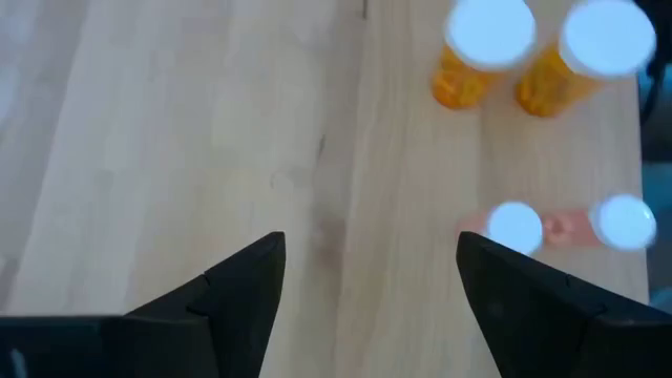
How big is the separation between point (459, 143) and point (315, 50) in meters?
0.156

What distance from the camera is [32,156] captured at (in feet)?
0.978

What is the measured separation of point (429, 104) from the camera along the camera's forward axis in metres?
0.244

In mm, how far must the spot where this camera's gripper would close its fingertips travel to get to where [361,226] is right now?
122

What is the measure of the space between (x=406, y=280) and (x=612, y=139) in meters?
0.175

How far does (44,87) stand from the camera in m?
0.309

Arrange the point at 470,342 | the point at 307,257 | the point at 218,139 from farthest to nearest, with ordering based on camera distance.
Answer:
the point at 218,139
the point at 307,257
the point at 470,342

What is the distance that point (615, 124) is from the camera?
9.30 inches

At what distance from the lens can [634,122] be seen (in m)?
0.236

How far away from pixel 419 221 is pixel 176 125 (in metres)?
0.223

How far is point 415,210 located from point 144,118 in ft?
0.815

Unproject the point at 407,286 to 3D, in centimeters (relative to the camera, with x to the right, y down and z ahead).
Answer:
(4.5, 6.2, 22.3)

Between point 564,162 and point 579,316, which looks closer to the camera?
point 579,316

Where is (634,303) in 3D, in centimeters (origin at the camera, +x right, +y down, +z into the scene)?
(5.4, 2.0, 6.1)

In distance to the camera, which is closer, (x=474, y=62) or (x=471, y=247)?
(x=471, y=247)

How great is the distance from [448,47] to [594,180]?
0.460ft

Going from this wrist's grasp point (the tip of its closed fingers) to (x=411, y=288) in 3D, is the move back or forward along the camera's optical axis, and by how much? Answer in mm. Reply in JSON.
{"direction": "forward", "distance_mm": 113}

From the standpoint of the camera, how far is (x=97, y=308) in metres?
0.273

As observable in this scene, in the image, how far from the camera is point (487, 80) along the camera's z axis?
0.653 ft

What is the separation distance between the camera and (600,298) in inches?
2.51

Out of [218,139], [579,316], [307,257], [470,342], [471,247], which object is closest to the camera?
[579,316]

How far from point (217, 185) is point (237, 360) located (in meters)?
0.234

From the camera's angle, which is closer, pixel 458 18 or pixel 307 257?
pixel 458 18

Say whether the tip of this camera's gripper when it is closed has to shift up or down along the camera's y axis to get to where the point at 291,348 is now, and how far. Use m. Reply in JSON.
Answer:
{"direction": "down", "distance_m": 0.101}

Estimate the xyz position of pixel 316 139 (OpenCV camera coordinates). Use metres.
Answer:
(-0.019, -0.045, 0.290)

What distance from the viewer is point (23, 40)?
1.044 feet

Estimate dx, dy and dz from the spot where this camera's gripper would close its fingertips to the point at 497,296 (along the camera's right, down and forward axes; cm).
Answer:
(2.8, 0.6, -2.9)
